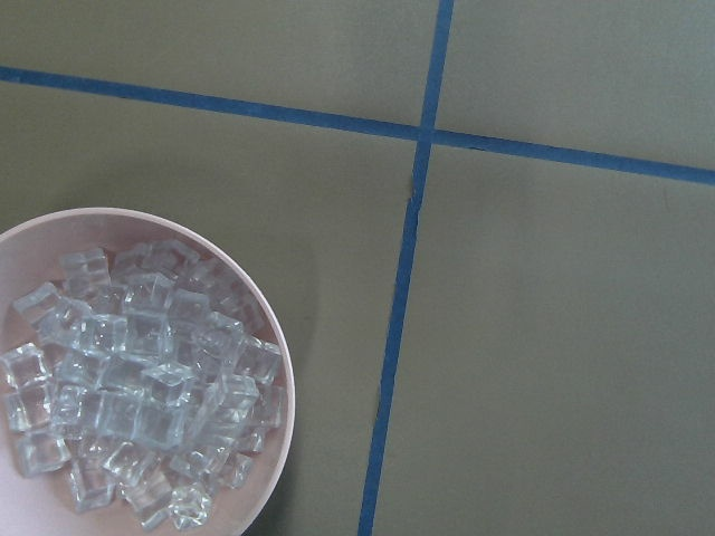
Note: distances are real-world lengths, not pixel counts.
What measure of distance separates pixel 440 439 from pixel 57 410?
0.812 feet

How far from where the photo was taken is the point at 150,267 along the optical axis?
31.7 centimetres

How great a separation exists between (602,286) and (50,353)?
1.205 feet

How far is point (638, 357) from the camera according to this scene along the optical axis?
363 millimetres

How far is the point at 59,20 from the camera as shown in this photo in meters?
0.363

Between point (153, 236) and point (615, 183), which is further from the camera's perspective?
point (615, 183)

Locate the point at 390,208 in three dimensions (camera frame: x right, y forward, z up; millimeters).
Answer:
(22, 363, 41)

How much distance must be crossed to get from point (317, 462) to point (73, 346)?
0.581ft

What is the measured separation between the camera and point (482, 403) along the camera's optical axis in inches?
14.32

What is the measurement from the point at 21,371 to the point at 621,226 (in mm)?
407

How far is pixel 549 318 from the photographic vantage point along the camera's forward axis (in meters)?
0.363

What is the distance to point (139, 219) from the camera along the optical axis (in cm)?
26.9

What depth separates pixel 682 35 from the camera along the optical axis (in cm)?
36.1

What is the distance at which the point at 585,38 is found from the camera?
0.361 meters

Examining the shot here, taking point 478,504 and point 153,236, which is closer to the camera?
point 153,236

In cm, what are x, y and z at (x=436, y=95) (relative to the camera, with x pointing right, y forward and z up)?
(5.4, 36.2, 12.0)

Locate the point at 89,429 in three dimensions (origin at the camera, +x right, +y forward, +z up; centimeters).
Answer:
(-16.0, 30.7, -9.7)

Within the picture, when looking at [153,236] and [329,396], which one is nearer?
[153,236]

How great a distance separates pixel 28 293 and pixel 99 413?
0.286 feet

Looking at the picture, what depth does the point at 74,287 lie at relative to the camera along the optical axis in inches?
12.62

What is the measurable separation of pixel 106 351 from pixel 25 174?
0.154 meters
